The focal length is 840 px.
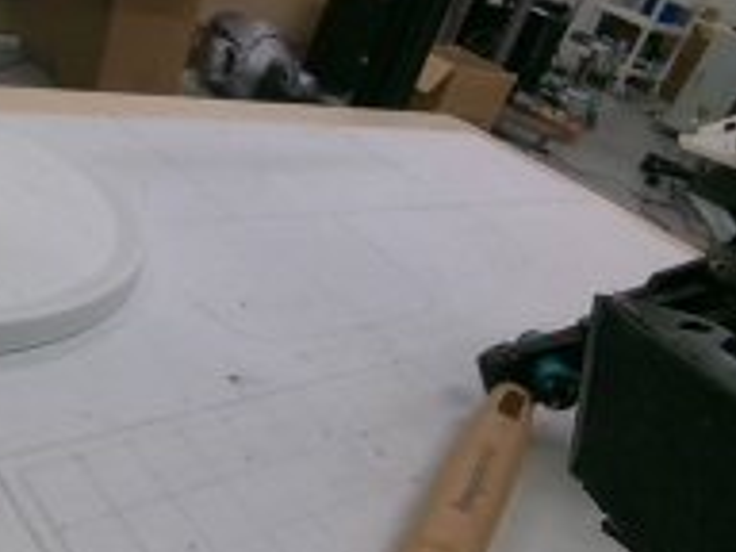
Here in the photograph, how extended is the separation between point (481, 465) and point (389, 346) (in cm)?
10.2

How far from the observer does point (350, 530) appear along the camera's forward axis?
0.264 meters

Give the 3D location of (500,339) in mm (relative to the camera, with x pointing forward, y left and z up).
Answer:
(431, -62, -31)

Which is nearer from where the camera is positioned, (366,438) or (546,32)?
(366,438)

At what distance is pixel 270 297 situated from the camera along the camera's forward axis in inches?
14.82

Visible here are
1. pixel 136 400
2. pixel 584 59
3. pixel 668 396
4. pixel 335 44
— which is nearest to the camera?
pixel 668 396

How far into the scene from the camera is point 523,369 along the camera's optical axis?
34.8 cm

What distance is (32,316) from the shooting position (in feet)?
0.905

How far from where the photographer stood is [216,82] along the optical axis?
2.643m

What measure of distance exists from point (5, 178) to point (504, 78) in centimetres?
276.3

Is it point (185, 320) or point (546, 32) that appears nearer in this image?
point (185, 320)

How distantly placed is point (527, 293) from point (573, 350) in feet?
0.514

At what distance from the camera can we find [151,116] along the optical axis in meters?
0.529

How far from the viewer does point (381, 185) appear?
1.874 feet

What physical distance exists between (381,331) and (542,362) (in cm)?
7.5

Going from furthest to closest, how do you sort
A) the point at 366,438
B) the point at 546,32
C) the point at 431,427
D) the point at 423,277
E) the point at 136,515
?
1. the point at 546,32
2. the point at 423,277
3. the point at 431,427
4. the point at 366,438
5. the point at 136,515

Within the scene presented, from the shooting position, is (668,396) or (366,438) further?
(366,438)

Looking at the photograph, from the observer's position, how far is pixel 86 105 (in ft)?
1.655

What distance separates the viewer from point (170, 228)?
0.400 metres

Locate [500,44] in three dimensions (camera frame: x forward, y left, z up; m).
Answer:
(3.737, -0.534, 0.982)

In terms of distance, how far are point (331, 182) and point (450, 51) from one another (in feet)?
8.692

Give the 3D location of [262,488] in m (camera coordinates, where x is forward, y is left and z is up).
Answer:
(0.264, 0.034, -0.068)

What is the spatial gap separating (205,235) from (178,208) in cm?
2.7
